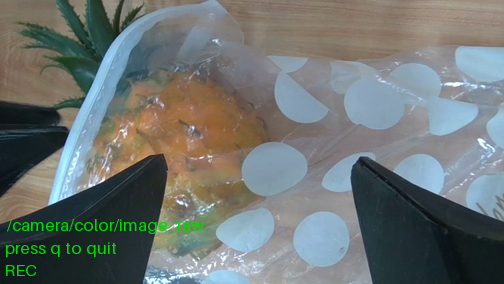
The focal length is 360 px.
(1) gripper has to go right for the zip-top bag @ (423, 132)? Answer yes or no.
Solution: yes
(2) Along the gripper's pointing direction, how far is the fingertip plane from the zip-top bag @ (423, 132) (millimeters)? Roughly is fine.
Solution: 56 mm
